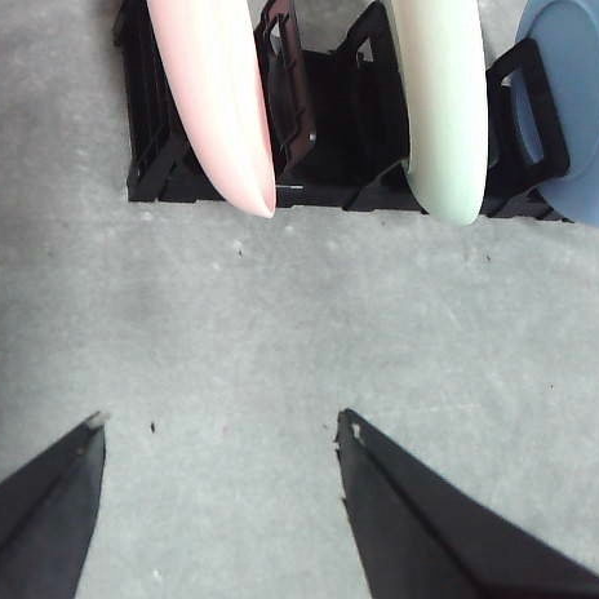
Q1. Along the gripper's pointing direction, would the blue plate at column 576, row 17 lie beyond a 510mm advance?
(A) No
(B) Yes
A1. A

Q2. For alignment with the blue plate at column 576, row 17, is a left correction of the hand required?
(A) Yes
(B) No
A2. B

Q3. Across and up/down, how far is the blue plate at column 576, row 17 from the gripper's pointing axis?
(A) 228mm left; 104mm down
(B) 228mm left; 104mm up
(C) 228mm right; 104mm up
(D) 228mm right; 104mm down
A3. C

